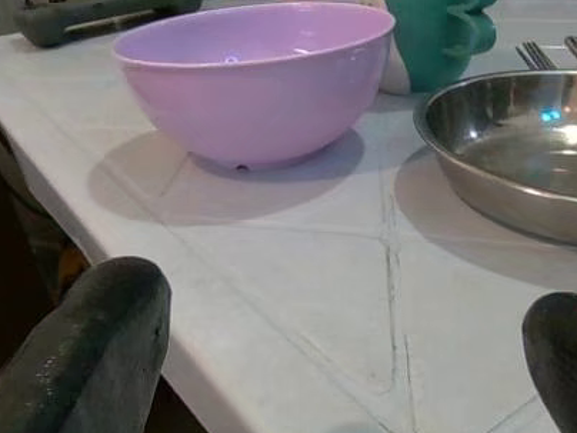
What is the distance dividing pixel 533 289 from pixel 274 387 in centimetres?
10.0

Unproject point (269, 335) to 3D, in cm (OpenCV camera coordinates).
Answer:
(-0.6, 4.0, 19.6)

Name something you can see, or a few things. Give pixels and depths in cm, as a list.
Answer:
- bowl (253,72): 24.9 cm

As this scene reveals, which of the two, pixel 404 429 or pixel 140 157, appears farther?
pixel 140 157

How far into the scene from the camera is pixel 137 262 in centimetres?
9.6

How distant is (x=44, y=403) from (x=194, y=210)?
0.732 feet

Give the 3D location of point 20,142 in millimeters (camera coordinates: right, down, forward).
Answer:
(-173, -48, 391)

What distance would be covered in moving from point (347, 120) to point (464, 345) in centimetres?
14.4

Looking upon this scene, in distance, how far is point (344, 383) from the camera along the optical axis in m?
0.172

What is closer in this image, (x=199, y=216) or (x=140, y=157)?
(x=199, y=216)

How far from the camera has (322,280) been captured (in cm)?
22.1

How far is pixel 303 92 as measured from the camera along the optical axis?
0.262 m

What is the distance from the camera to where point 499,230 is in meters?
0.240

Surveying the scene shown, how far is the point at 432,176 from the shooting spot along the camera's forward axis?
0.287 metres

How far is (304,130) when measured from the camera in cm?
28.0

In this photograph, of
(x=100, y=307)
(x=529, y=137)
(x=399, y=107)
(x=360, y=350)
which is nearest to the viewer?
(x=100, y=307)

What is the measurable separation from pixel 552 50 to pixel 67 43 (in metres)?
0.477

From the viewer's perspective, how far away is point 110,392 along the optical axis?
7.2cm
